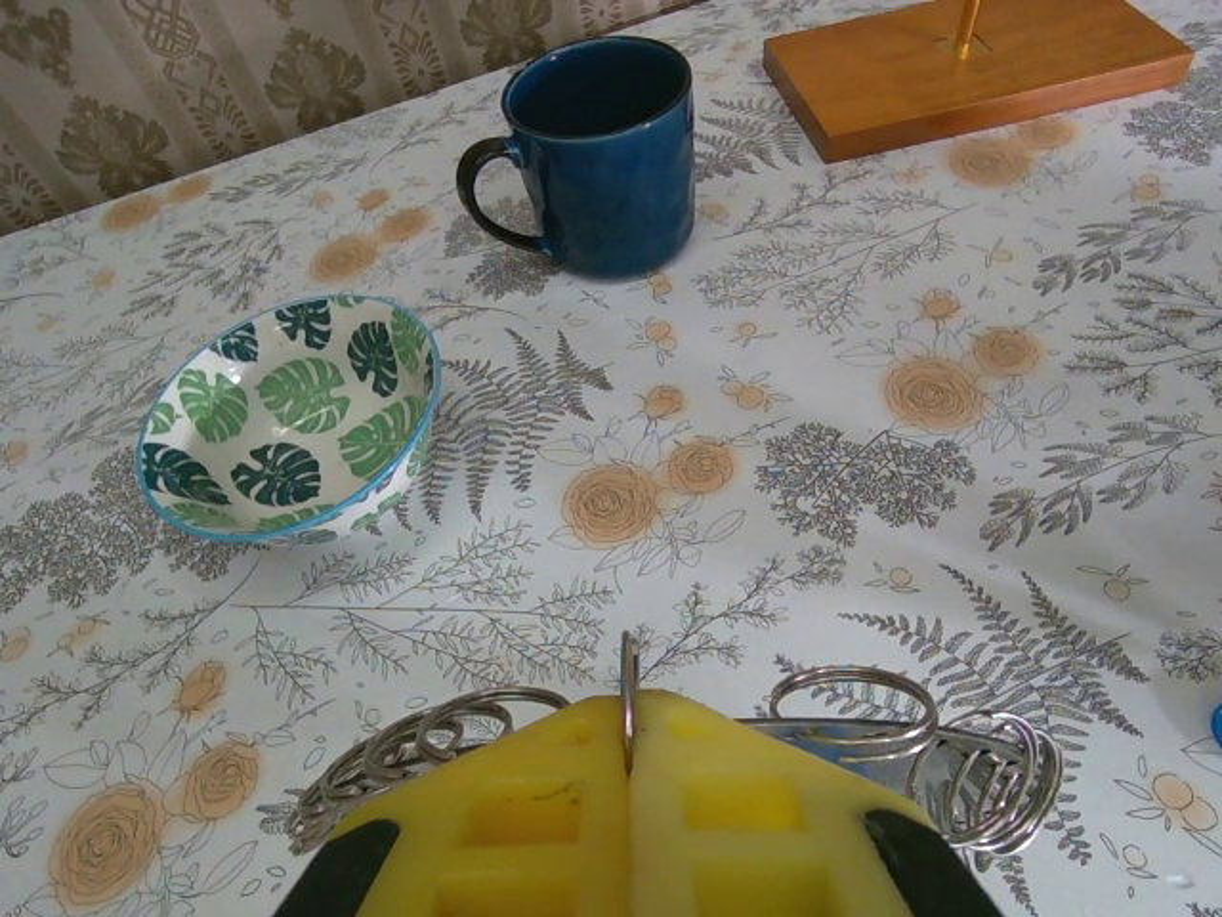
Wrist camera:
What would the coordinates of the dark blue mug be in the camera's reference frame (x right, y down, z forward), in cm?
(-1.1, -18.1, 38.3)
